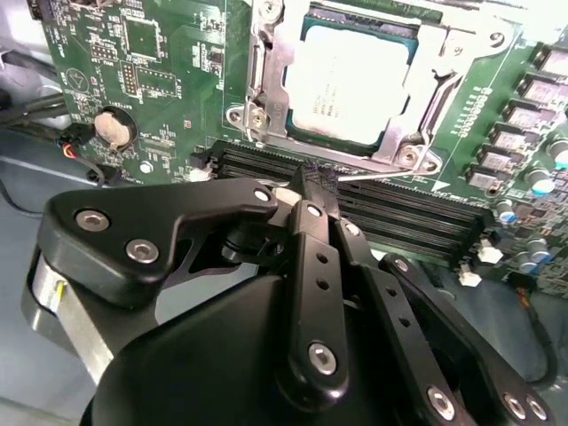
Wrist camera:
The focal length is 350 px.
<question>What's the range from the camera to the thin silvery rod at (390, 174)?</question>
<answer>16.6 centimeters</answer>
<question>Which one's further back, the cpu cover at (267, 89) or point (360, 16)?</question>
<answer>The cpu cover at (267, 89)</answer>
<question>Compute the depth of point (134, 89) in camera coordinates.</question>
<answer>17.2 centimeters</answer>
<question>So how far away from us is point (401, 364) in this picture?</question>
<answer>7.0 centimeters</answer>
